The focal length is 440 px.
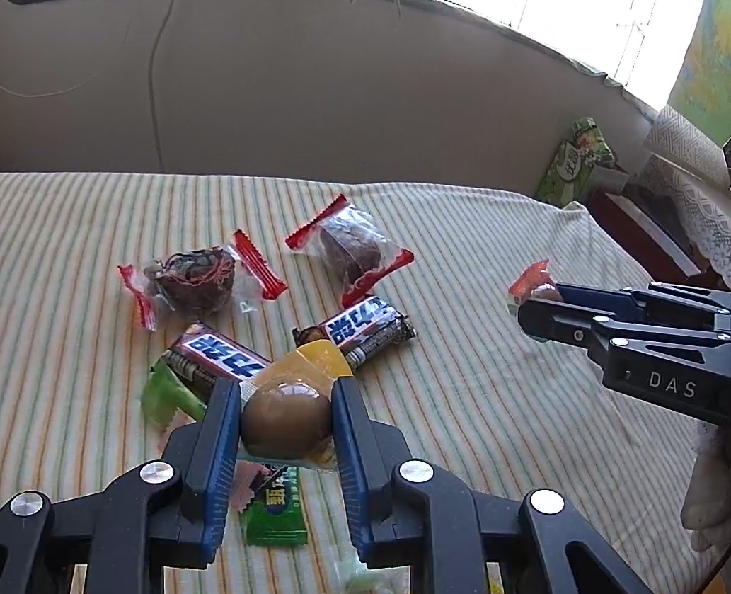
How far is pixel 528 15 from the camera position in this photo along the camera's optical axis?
144.3 centimetres

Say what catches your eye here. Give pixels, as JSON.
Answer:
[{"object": "yellow-backed clear pack", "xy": [288, 418]}]

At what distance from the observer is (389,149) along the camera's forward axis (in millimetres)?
779

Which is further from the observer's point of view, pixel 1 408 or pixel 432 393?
pixel 432 393

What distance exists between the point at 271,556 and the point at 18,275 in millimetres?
214

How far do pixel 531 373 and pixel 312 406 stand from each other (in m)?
0.207

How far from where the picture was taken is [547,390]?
0.269m

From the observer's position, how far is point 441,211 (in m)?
0.402

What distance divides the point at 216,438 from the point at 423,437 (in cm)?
15.0

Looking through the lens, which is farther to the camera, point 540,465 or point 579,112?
point 579,112

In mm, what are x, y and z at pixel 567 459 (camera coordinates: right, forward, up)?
(125, 229, -96)

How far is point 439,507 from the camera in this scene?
7.4 cm

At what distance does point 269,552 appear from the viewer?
150 millimetres

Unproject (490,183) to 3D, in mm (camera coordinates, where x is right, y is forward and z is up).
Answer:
(288, 939, 249)

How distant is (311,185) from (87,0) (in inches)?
18.15

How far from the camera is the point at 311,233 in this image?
0.292 metres

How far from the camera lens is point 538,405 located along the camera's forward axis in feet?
0.844

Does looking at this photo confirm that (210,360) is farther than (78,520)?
Yes
